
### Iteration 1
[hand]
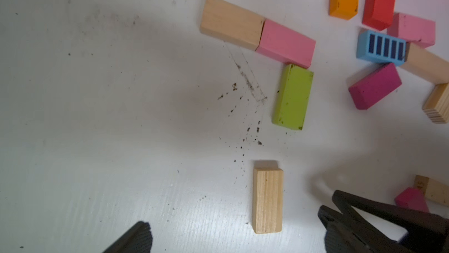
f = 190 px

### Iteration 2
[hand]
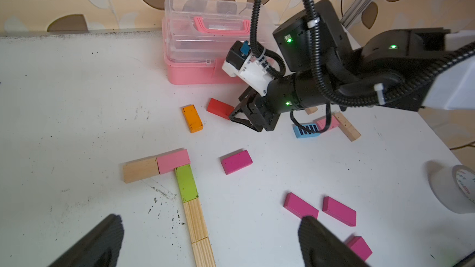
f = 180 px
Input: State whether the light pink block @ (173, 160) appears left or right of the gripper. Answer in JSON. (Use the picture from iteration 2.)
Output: {"estimate": "left"}
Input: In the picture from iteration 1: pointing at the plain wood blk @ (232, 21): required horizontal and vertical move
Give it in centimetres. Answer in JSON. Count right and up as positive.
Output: {"right_cm": -0.7, "up_cm": 9.1}
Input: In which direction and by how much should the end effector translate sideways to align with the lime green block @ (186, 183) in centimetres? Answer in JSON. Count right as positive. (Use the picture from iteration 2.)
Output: {"right_cm": -4.6}
